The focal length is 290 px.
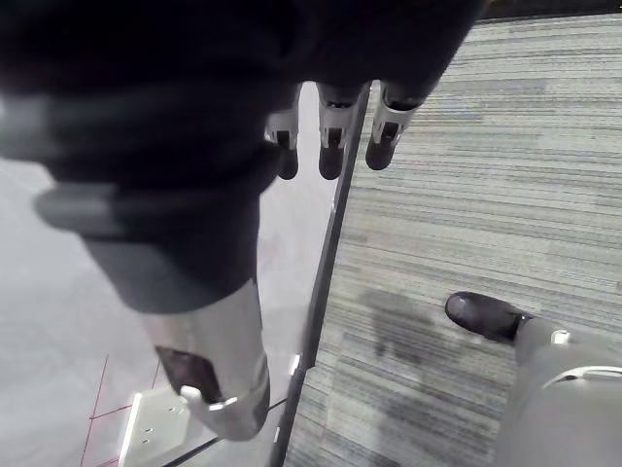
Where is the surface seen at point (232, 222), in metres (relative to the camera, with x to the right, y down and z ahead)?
(-0.014, -0.005, 0.060)

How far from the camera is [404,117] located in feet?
0.413

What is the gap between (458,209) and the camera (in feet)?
2.114

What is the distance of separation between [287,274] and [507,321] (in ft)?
1.305

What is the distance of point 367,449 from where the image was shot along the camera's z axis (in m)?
0.614

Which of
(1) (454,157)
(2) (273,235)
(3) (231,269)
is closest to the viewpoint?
(3) (231,269)

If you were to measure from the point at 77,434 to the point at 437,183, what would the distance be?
0.732m

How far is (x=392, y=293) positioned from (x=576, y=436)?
0.511m

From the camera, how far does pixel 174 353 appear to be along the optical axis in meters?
0.069

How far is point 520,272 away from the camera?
1.869 ft

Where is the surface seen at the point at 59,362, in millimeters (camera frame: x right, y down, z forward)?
(-203, 99, 245)

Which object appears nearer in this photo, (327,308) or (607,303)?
(607,303)

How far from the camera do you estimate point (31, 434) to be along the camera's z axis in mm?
232

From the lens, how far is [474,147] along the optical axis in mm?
656

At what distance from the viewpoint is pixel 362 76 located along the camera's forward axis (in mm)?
75

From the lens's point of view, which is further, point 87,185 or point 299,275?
point 299,275

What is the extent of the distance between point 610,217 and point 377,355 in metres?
0.510

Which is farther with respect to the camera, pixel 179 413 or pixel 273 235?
pixel 273 235

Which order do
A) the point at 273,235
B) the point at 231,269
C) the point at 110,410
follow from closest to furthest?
the point at 231,269 < the point at 110,410 < the point at 273,235

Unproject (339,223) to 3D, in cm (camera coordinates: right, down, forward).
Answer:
(9.6, -5.5, 75.3)

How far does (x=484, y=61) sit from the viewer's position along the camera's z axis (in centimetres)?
66.0

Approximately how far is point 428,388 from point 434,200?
1.315ft
